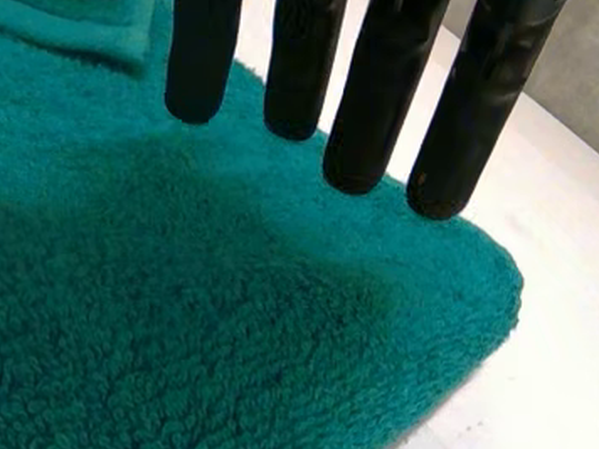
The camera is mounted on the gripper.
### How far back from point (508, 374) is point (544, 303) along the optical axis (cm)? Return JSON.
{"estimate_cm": 6.8}

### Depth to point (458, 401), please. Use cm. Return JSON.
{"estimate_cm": 22.7}

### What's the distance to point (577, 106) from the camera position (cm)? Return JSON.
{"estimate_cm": 70.2}

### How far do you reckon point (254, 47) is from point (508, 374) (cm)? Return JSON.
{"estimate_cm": 22.3}

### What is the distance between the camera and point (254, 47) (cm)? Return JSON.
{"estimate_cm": 38.1}

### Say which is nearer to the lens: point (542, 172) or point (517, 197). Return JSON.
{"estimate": "point (517, 197)"}

